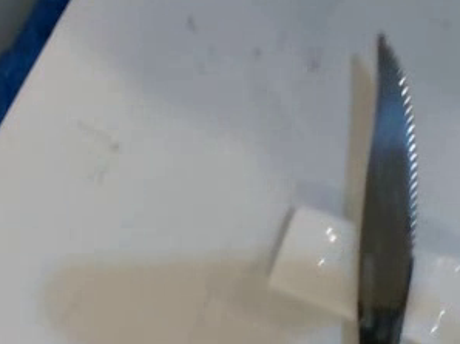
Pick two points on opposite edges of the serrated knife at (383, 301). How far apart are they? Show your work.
Real size ≈ 1.6 cm
Endpoints: (357, 300), (407, 302)
Apparent size = sqrt((407 - 357)^2 + (302 - 300)^2) = 50 px
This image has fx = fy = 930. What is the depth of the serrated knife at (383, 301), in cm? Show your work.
Depth = focal length * real size / apparent size = 930 * 1.6 / 50 = 29.8 cm
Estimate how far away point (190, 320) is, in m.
0.34
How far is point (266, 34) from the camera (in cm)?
34.2
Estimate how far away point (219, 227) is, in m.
0.34
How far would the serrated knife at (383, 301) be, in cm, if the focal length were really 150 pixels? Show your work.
Depth = focal length * real size / apparent size = 150 * 1.6 / 50 = 4.8 cm
